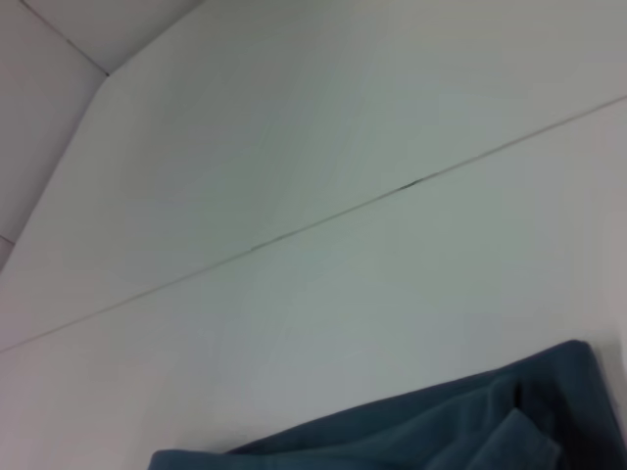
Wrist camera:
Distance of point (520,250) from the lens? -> 11.5 in
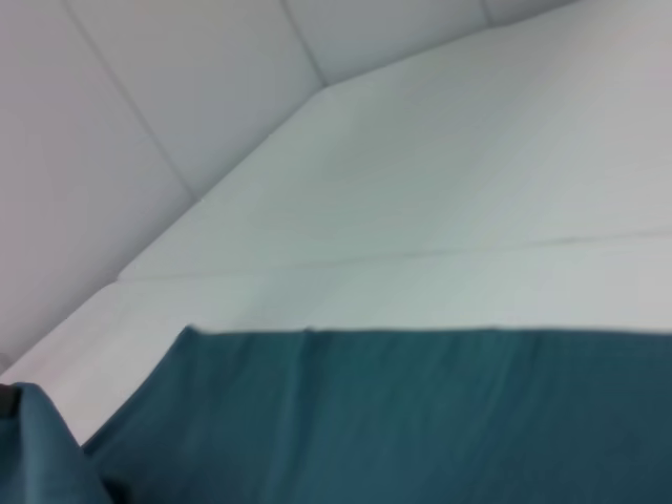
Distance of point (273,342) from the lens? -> 21.8 in
